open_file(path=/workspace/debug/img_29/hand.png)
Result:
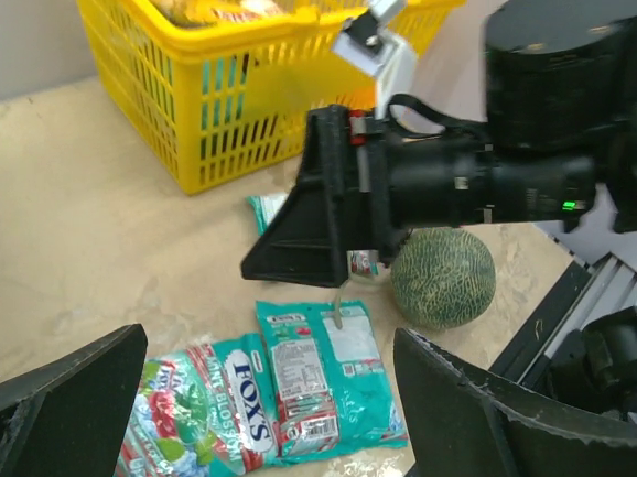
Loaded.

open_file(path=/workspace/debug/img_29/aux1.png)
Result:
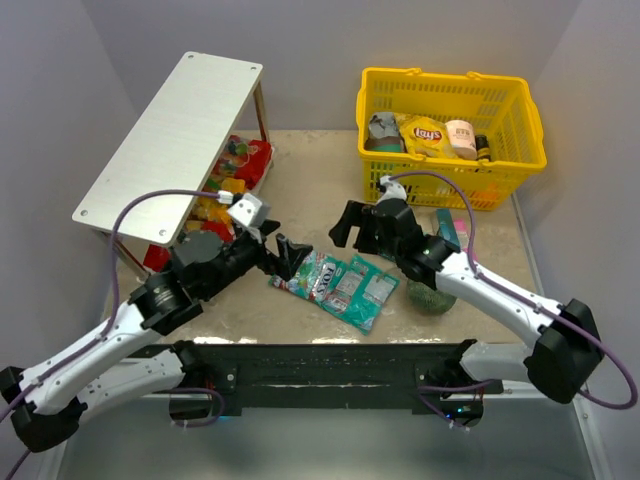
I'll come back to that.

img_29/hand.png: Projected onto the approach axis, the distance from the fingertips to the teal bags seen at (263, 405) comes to 4 inches.
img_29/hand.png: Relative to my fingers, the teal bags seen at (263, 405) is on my left.
